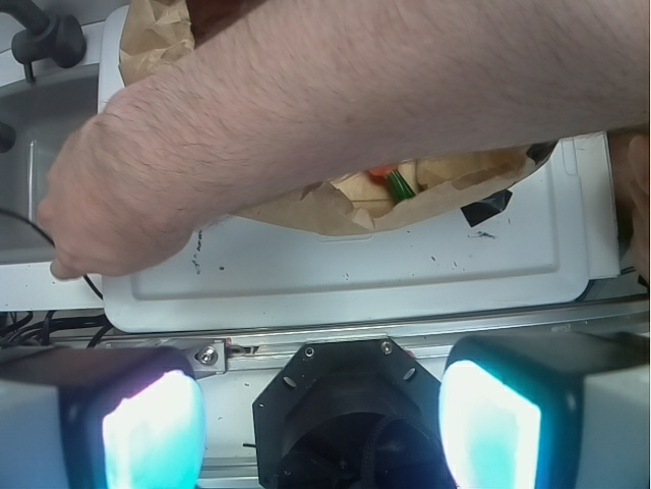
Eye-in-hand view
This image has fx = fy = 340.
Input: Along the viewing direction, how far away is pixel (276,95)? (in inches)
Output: 5.2in.
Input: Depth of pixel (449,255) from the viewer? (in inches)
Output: 11.0in.
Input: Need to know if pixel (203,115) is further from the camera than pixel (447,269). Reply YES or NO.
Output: NO.
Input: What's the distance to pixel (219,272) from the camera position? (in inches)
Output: 11.0in.
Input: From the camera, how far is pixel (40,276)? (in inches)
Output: 11.1in.
